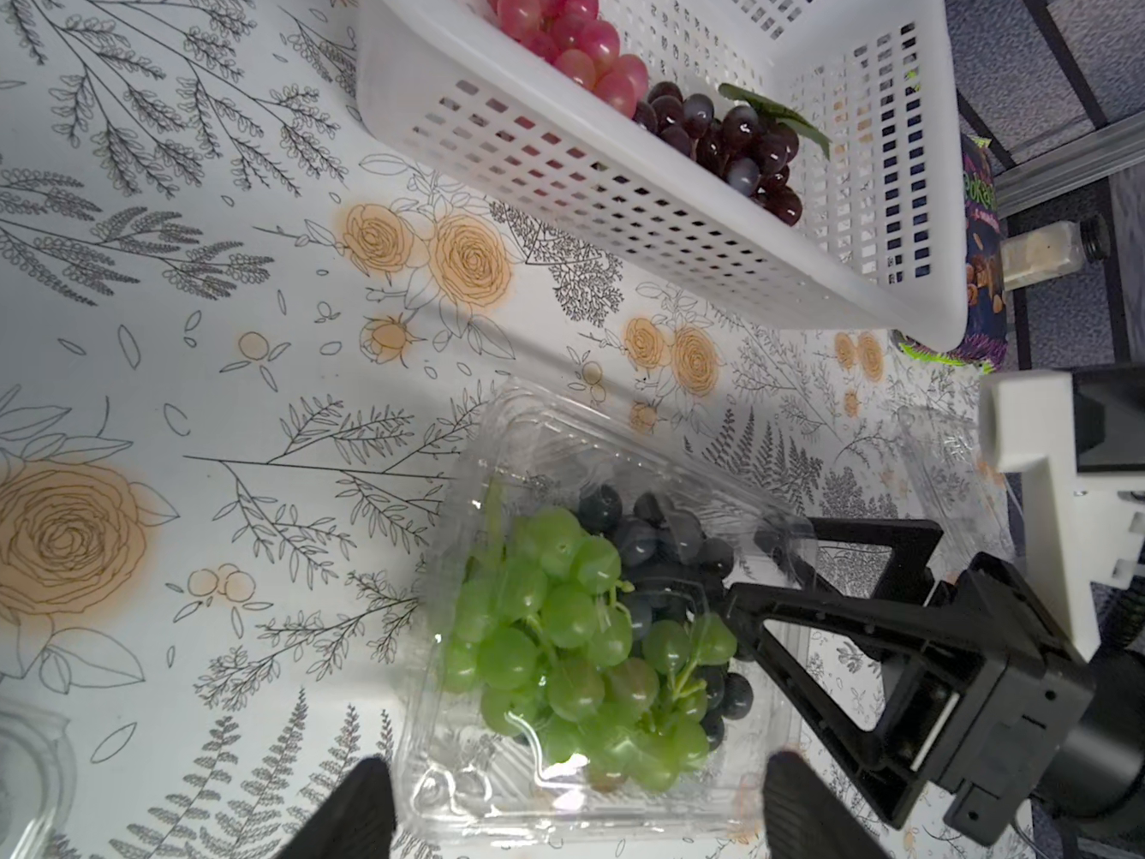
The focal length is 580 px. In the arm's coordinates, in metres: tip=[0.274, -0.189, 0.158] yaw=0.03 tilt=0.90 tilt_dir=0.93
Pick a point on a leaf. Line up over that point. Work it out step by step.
Leaf: at (154, 506)
Spot straight below the gripper: (328, 669)
Offset right in the image ≈ -0.057 m
Offset up in the image ≈ 0.051 m
Image right, in the arm's axes = (cos(yaw), sin(yaw)) = (cos(0.03), sin(0.03)) = (1.000, 0.030)
Image up, in the arm's axes = (-sin(yaw), cos(yaw)) = (-0.030, 1.000)
Move = offset right × image right + offset up × image up = -0.057 × (1.000, 0.030) + 0.051 × (-0.030, 1.000) = (-0.059, 0.049) m
New position = tip + move = (0.274, -0.189) + (-0.059, 0.049) = (0.215, -0.140) m
Distance to move = √((-0.059)² + 0.049²) = 0.077 m
Lined up to begin with (within 0.02 m)? 0.077 ≥ 0.02, so no
